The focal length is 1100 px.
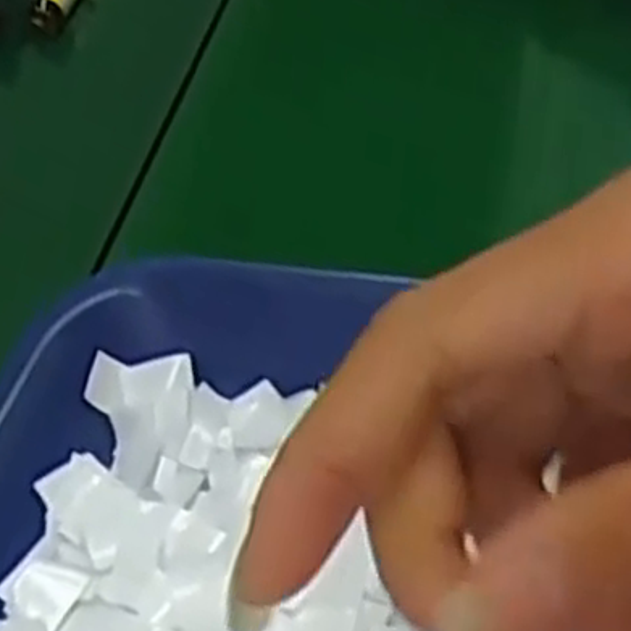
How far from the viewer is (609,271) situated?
0.511 feet

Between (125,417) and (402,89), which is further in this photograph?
(402,89)

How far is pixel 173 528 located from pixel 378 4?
319 millimetres

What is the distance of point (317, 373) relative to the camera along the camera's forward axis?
0.322 m

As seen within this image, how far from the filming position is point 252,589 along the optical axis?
0.559 feet

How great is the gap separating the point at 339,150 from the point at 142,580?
36.0 centimetres

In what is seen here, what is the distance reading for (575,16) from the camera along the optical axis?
0.497 meters

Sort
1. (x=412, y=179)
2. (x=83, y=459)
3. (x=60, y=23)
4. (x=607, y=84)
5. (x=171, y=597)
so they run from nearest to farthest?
(x=171, y=597)
(x=83, y=459)
(x=60, y=23)
(x=607, y=84)
(x=412, y=179)

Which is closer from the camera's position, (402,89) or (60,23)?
(60,23)

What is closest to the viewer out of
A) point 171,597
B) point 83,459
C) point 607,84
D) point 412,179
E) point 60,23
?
point 171,597

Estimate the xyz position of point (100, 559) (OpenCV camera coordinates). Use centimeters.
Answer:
(-5.4, 6.2, 29.5)

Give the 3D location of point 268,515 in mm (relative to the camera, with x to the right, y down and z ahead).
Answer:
(-7, 30, 168)

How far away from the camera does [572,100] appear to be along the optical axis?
0.546 metres

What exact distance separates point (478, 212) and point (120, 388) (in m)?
0.341

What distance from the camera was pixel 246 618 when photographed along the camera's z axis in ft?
0.559

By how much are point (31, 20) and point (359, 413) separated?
357 mm

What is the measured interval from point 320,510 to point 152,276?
0.564ft

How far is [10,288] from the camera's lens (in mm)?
421

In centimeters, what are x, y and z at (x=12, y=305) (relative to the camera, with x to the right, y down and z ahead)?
(-10.9, -0.4, 42.1)

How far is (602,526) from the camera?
15.3 centimetres

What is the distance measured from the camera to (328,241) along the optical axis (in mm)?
653

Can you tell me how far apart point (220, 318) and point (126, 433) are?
4.1 cm

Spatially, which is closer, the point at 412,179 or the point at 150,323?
the point at 150,323
